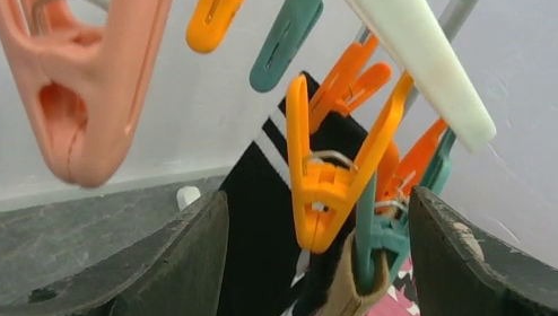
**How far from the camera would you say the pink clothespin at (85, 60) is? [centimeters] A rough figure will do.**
Approx. 8 centimeters.

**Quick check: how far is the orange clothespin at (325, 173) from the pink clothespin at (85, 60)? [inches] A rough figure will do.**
Approx. 4 inches.

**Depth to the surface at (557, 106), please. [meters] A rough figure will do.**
Approx. 0.62 meters.

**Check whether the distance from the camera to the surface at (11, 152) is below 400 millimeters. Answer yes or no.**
No.

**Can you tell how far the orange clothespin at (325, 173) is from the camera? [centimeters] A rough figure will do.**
Approx. 16 centimeters.

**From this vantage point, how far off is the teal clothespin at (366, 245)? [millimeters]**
Approx. 169 millimeters.

